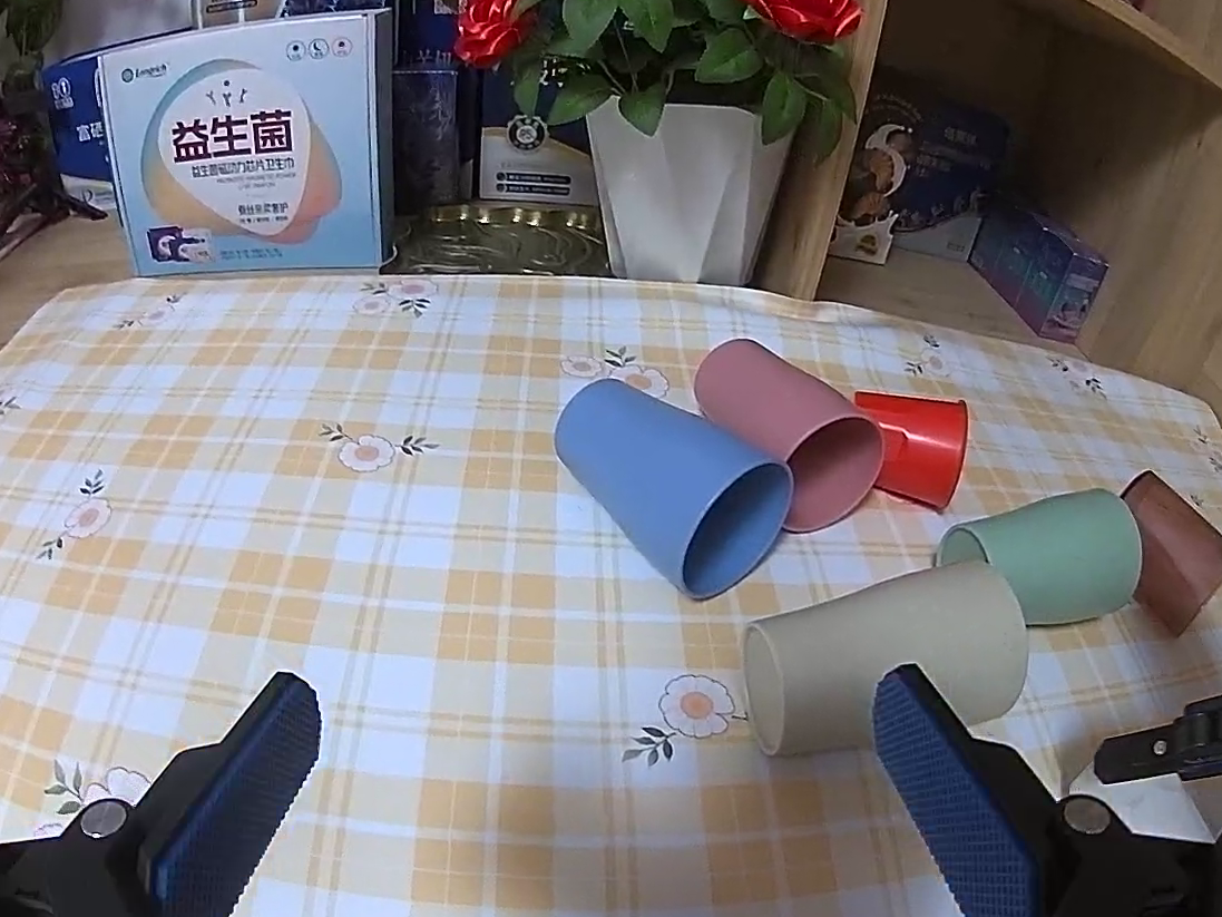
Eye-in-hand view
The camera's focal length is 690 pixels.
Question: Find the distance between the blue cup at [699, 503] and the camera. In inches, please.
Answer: approximately 10.7 inches

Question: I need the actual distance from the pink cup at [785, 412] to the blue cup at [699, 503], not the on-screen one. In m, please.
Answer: approximately 0.088 meters

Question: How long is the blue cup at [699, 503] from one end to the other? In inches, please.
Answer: approximately 4.7 inches

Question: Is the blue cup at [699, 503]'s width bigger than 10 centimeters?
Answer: nope

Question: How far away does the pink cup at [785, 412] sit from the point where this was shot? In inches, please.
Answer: approximately 12.9 inches

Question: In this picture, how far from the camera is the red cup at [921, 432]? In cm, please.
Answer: approximately 34.9 centimeters

